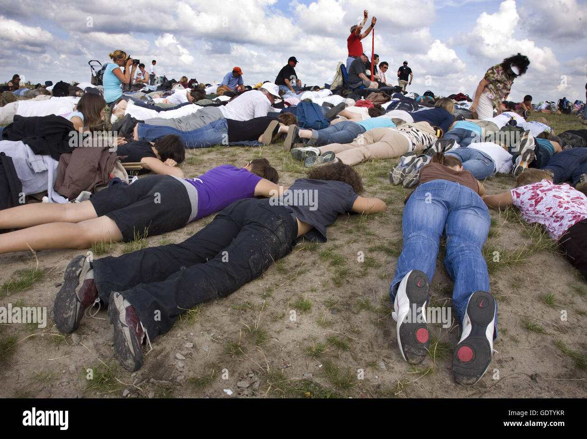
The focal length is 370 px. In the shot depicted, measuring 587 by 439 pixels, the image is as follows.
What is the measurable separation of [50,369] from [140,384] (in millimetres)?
528

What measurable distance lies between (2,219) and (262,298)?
7.16 feet

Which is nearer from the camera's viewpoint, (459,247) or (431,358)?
(431,358)

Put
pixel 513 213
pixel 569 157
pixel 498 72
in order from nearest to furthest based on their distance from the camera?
1. pixel 513 213
2. pixel 569 157
3. pixel 498 72

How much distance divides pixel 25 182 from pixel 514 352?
4347mm

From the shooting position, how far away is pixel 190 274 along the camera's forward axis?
241cm

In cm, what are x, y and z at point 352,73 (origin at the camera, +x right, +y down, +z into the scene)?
(191, -473, 1198)

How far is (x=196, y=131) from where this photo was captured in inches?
254

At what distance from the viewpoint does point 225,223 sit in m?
2.98

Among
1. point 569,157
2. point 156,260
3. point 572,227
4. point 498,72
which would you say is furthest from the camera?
point 498,72

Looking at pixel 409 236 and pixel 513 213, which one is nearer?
pixel 409 236

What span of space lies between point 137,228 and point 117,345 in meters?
1.46

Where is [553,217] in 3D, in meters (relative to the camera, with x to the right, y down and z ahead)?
(2.44, -0.02, 3.46)

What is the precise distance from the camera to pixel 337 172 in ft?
12.4

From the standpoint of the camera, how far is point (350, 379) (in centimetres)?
201

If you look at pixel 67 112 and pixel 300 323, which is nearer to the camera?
pixel 300 323

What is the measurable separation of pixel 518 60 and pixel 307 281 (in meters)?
7.67

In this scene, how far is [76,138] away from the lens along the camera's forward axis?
3.99 meters

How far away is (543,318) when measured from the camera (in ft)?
8.48

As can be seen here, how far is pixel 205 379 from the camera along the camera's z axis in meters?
1.96

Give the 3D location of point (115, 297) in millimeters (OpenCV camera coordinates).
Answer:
(-995, 435, 2068)

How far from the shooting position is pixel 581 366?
2.16 m

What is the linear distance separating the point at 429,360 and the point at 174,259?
1790mm
